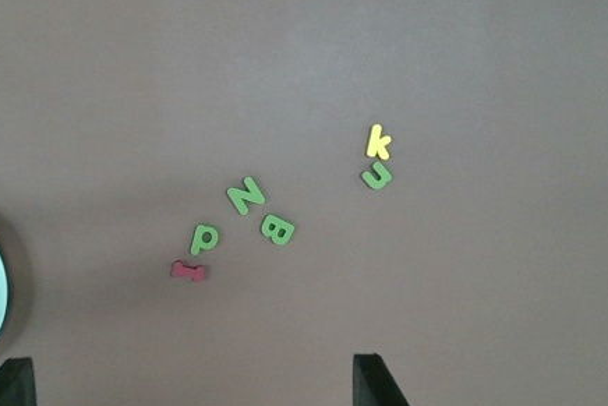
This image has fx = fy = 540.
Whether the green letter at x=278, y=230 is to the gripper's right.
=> yes
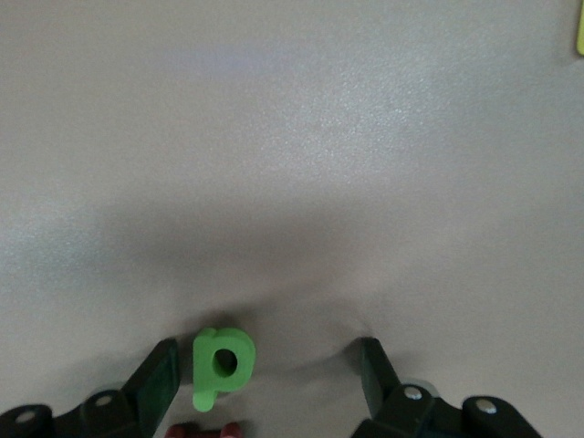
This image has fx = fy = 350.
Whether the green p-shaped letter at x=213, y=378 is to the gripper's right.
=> no
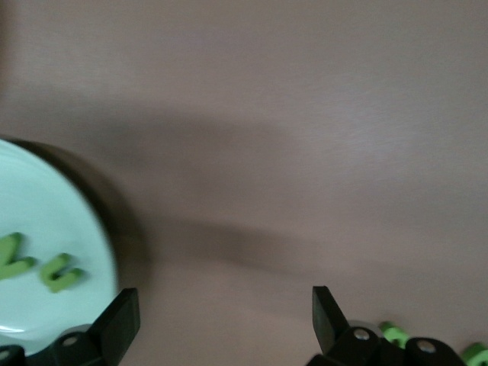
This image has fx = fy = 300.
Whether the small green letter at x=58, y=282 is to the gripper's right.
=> no
